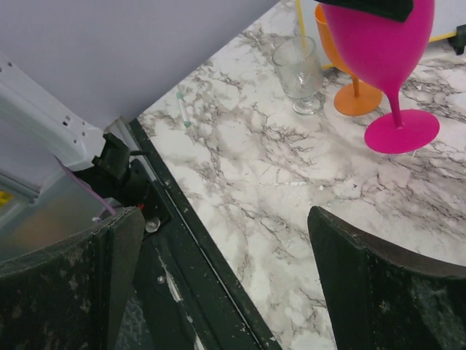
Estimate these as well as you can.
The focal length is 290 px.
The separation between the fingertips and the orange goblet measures 41.3 cm.
